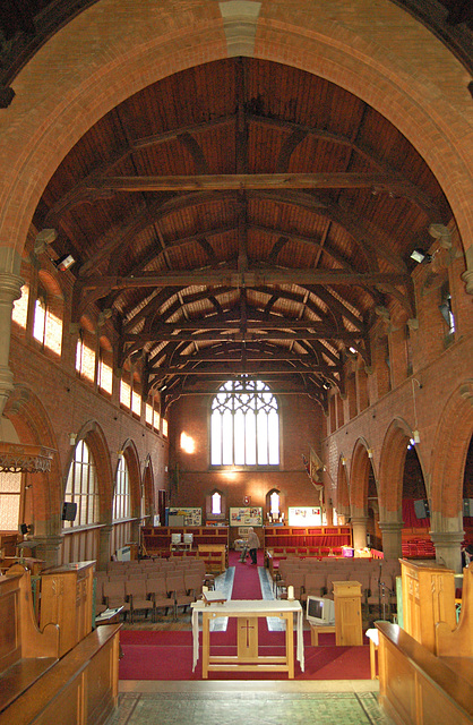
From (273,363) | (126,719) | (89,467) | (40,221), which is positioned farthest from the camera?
(273,363)

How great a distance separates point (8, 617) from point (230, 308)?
16411 millimetres

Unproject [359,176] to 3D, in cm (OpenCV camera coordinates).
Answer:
(203, -307, 917)

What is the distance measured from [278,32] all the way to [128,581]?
8962 mm

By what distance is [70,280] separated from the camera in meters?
11.8

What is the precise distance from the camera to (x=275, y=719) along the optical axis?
486 cm

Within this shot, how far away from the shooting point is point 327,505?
23984mm

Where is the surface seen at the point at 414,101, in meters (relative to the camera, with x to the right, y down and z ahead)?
(2.06, -3.01, 6.42)

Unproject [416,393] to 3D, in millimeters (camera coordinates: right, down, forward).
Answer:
(3840, 662, 11828)

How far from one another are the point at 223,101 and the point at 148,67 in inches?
124

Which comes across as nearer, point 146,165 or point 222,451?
point 146,165

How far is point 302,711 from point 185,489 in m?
21.5

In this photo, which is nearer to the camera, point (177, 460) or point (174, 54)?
point (174, 54)

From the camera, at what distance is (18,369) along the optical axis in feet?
30.6

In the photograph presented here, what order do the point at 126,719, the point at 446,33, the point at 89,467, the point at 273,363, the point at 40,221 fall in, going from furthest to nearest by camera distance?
the point at 273,363
the point at 89,467
the point at 40,221
the point at 446,33
the point at 126,719

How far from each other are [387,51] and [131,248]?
7918 millimetres

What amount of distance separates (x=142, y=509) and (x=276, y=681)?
1567cm

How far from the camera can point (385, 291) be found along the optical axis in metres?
12.1

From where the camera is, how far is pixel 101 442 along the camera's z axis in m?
14.6

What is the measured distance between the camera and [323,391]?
2419cm

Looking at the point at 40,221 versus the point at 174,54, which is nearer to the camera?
the point at 174,54

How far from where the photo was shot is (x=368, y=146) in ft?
31.9

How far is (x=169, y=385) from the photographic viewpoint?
2423 cm
